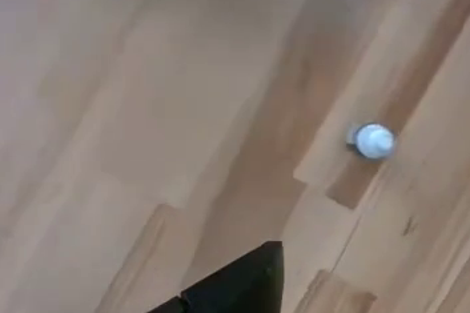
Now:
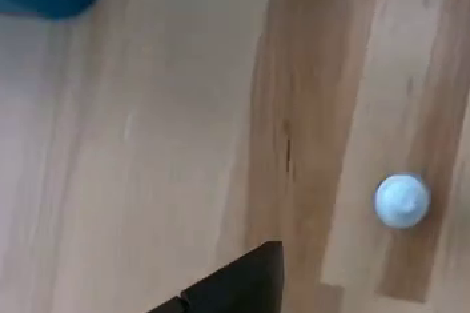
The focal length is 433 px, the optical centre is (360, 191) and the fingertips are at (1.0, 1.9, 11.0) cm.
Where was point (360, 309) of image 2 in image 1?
[311, 202]
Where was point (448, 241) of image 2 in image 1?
[381, 176]
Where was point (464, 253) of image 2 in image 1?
[387, 188]
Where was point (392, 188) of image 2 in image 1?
[376, 132]
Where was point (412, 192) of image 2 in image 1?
[390, 140]
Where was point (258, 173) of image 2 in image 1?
[276, 87]
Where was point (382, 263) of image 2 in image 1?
[337, 176]
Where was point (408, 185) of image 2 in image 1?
[387, 135]
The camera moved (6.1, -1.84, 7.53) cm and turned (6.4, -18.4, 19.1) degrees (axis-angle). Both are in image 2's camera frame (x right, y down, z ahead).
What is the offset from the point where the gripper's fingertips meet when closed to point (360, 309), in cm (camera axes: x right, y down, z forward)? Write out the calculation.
Same point in image 1: (311, 202)
Lens distortion: small
Without the rotation = (311, 202) rotated by (-6.4, 18.4, -19.1) degrees = (464, 243)
Disparity in x = 464 − 360 = 104 px
Pixels from centre = 464 − 360 = 104 px
Depth = (focal length × move right − pixels from centre × move ahead) / disparity = (433 × 6.1 − 104 × 7.53) / 104 = (2641.3 − 783.12) / 104 = 1858.18 / 104 = 17.9 cm
Right of the camera = (x − centre x) × depth / focal length = (360 − 360) × 17.9 / 433 = 0.0 cm
Down from the camera = (y − centre y) × depth / focal length = (309 − 191) × 17.9 / 433 = 4.9 cm
Offset = (right, down, depth) − fingertips = (0.0, 4.9, 17.9) − (1.0, 1.9, 11.0) = (-1.0, 3.0, 6.9) cm
Between the fingers? no
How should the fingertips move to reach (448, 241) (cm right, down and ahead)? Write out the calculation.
Same point in image 1: (381, 176)
Lens distortion: small
Without the rotation = (381, 176) rotated by (-6.4, 18.4, -19.1) degrees = (527, 194)
Disparity in x = 527 − 448 = 79 px
Pixels from centre = 527 − 360 = 167 px
Depth = (focal length × move right − pixels from centre × move ahead) / disparity = (433 × 6.1 − 167 × 7.53) / 79 = (2641.3 − 1257.51) / 79 = 1383.79 / 79 = 17.5 cm
Right of the camera = (x − centre x) × depth / focal length = (448 − 360) × 17.5 / 433 = 3.6 cm
Down from the camera = (y − centre y) × depth / focal length = (241 − 191) × 17.5 / 433 = 2.0 cm
Offset = (right, down, depth) − fingertips = (3.6, 2.0, 17.5) − (1.0, 1.9, 11.0) = (2.6, 0.1, 6.5) cm
Between the fingers? no
